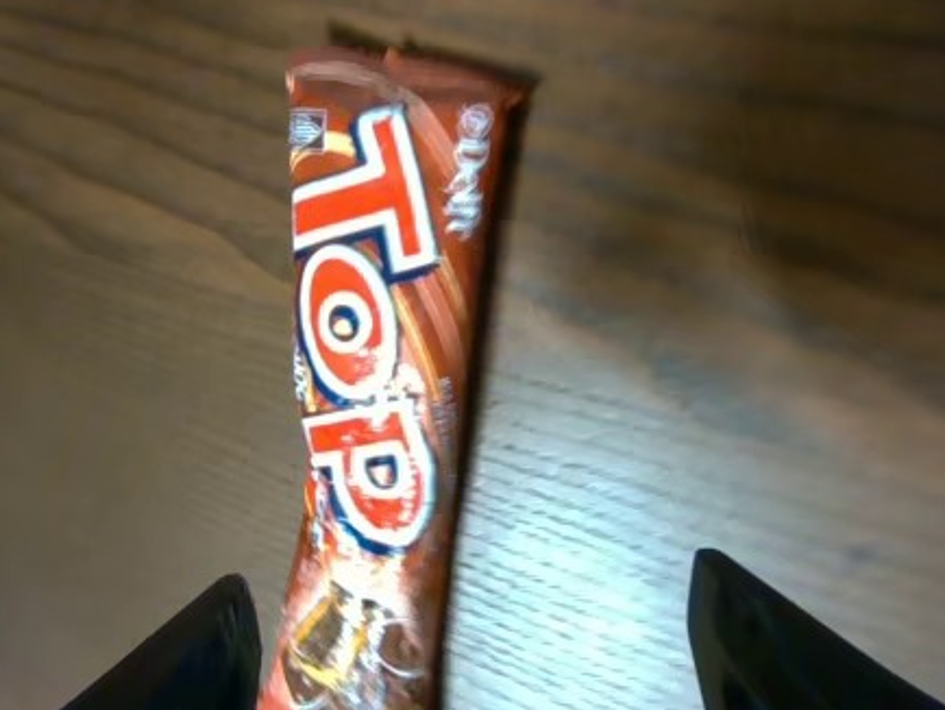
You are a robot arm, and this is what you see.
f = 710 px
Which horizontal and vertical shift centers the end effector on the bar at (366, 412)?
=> 1.8 cm left and 0.2 cm up
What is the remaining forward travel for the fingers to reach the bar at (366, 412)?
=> 5.7 cm
